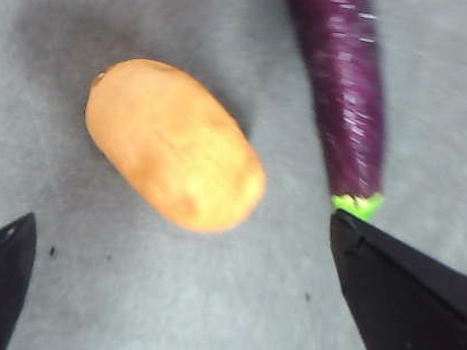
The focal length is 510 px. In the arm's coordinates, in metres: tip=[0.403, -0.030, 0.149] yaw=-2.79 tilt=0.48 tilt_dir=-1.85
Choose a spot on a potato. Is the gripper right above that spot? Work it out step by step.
Potato: pixel (175, 143)
Spot straight below the gripper: (107, 181)
Error right in the picture: about 0.020 m
Error up in the picture: about 0.020 m
Picture right, in the arm's axes = (cos(yaw), sin(yaw)) = (cos(-2.79), sin(-2.79)) = (-0.939, -0.344)
Picture up, in the arm's axes = (-sin(yaw), cos(yaw)) = (0.344, -0.939)
Move = error right * picture right + error up * picture up = 0.020 * (-0.939, -0.344) + 0.020 * (0.344, -0.939) = (-0.012, -0.026) m
New position = tip + move = (0.403, -0.030) + (-0.012, -0.026) = (0.391, -0.056) m
Length of the move = sqrt((-0.012)^2 + (-0.026)^2) = 0.029 m
Lined up (within 0.02 m)? 0.029 >= 0.02, so no
